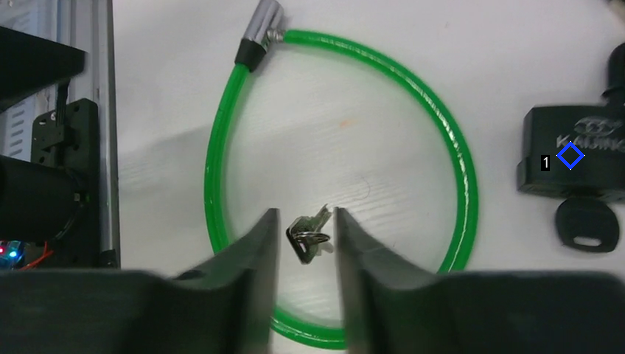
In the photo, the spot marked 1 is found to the right of the gripper.
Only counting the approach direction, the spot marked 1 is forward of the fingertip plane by 31 millimeters.
